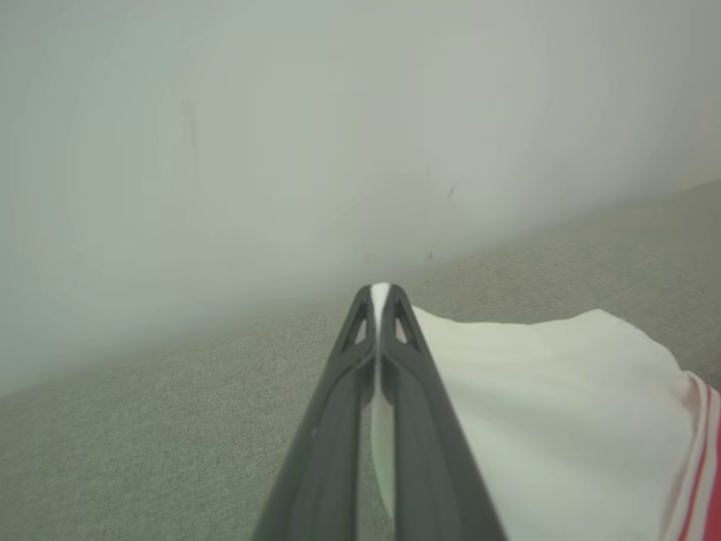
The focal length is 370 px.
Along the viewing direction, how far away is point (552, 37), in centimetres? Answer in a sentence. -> The range from the camera to point (552, 37) is 39.2 centimetres.
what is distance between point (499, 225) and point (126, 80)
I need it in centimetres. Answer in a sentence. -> The distance of point (499, 225) from point (126, 80) is about 44.6 centimetres.
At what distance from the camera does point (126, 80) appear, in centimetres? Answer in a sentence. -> From where the picture was taken, point (126, 80) is about 30.4 centimetres away.
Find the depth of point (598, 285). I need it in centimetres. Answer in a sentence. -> In camera coordinates, point (598, 285) has a depth of 31.0 centimetres.
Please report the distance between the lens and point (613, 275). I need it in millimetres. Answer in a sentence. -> Seen from the camera, point (613, 275) lies at a depth of 322 millimetres.
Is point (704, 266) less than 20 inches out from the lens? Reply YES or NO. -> YES.
